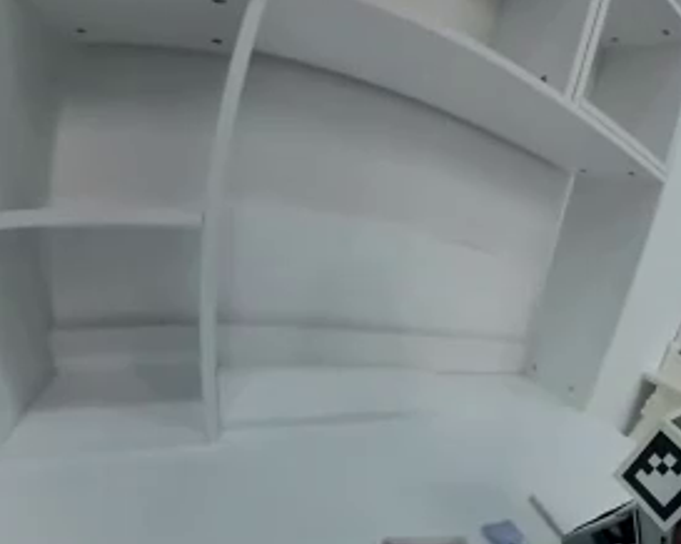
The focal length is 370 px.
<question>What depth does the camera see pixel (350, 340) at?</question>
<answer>72.7 cm.</answer>
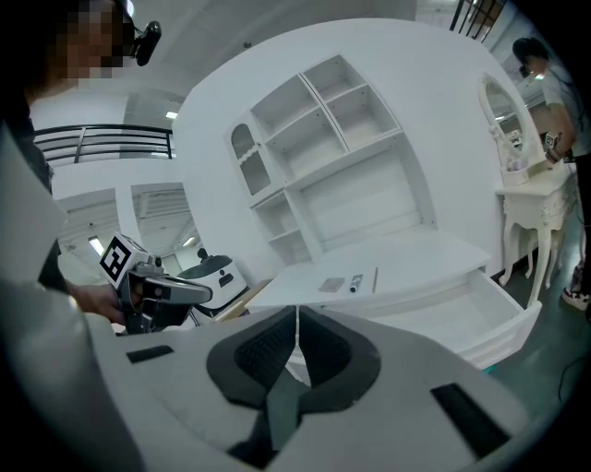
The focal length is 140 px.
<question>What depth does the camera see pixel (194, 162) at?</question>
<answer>149.0 cm.</answer>
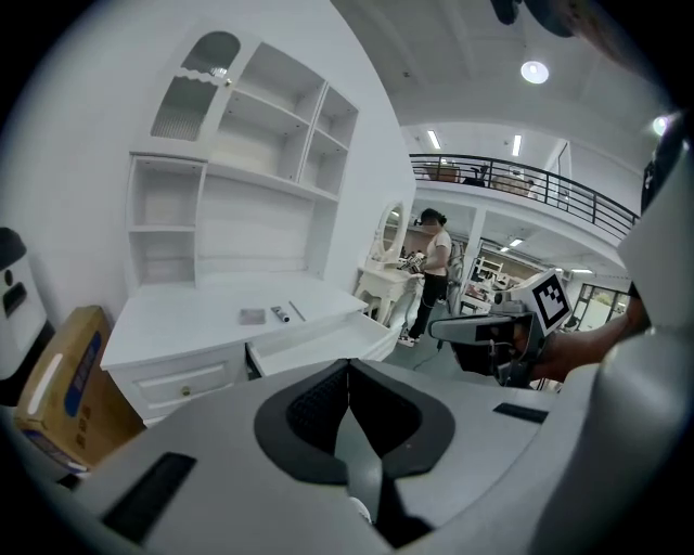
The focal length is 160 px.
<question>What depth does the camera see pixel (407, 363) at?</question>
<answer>160.1 cm.</answer>
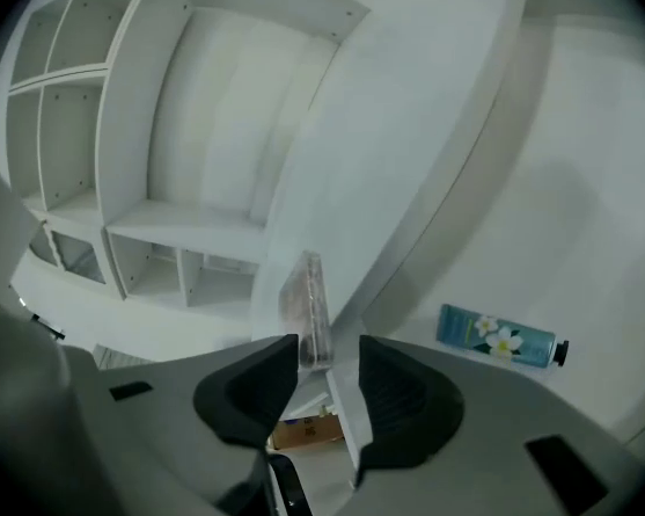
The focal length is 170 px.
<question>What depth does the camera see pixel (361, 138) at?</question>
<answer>11.1 cm.</answer>
